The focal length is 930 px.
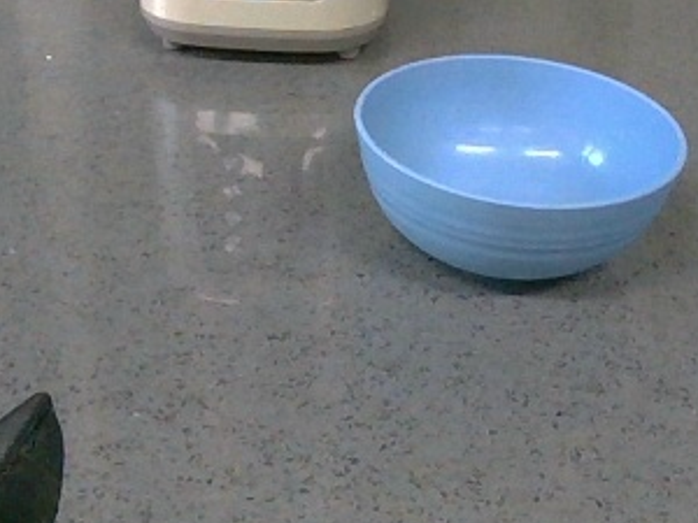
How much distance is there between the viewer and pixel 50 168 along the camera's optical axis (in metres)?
0.45

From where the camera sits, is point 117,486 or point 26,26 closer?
point 117,486

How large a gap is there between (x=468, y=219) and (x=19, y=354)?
169 mm

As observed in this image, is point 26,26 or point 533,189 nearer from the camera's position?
point 533,189

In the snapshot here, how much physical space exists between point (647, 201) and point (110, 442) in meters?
0.21

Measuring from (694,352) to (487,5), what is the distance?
1.288ft

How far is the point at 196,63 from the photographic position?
55.7cm

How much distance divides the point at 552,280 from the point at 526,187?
0.217ft

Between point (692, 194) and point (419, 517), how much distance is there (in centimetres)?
24.9

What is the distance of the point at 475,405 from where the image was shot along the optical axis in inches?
12.62

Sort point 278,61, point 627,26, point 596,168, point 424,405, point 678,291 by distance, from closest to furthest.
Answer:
point 424,405
point 678,291
point 596,168
point 278,61
point 627,26

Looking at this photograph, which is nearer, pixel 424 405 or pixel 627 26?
pixel 424 405

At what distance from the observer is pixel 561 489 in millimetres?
290

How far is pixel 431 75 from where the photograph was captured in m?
0.43

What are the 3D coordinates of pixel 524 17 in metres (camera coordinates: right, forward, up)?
(0.125, 0.655, 0.174)

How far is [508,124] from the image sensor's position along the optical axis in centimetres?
44.5

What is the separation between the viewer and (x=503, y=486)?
290mm

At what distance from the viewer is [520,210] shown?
327 mm

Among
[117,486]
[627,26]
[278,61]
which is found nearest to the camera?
[117,486]

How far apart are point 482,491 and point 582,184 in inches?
7.39

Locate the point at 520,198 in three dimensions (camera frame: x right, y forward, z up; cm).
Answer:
(8.0, 43.3, 2.9)

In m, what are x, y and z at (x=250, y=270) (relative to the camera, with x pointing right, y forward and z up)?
(-0.040, 0.382, -0.004)

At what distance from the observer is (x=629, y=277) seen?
387 mm
